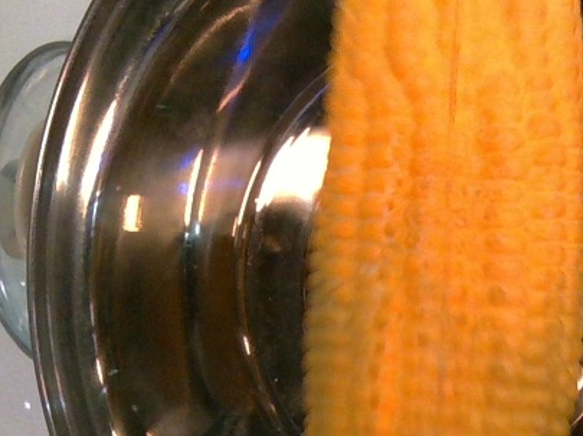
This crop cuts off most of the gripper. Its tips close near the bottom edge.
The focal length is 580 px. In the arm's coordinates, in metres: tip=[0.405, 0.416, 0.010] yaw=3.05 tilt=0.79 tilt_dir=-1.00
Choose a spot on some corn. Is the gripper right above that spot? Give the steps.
Corn: pixel (445, 311)
Where the gripper would land: (403, 430)
Error right in the picture ≈ 0.013 m
Error up in the picture ≈ 0.020 m
Picture right, in the arm's axes = (cos(yaw), sin(yaw)) = (cos(3.05), sin(3.05)) = (-0.996, 0.091)
Picture up, in the arm's axes = (-sin(yaw), cos(yaw)) = (-0.091, -0.996)
Move = error right × picture right + error up × picture up = 0.013 × (-0.996, 0.091) + 0.020 × (-0.091, -0.996) = (-0.015, -0.019) m
Target = tip + move = (0.405, 0.416) + (-0.015, -0.019) = (0.390, 0.397) m
Distance to move = √((-0.015)² + (-0.019)²) = 0.024 m
Lined up (within 0.02 m)? 0.024 ≥ 0.02, so no
